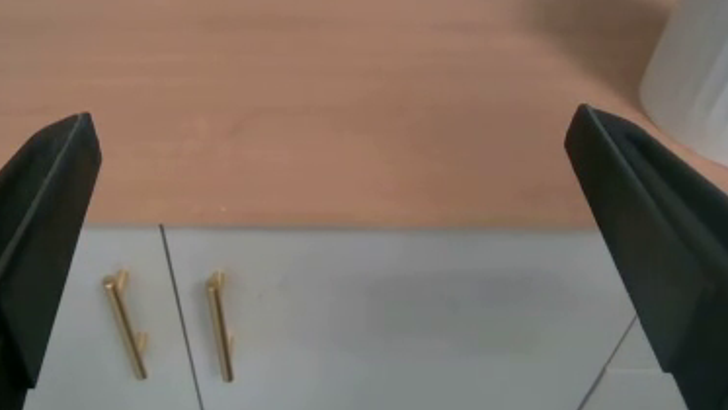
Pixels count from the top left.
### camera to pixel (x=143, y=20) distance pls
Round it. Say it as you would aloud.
Sixty centimetres

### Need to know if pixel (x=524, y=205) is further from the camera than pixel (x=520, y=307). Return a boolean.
False

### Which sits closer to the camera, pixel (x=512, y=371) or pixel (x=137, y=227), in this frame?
Pixel (x=137, y=227)

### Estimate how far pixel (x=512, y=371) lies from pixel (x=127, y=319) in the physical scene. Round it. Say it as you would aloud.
Thirty-eight centimetres

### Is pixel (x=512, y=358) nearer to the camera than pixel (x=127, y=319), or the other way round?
Pixel (x=127, y=319)

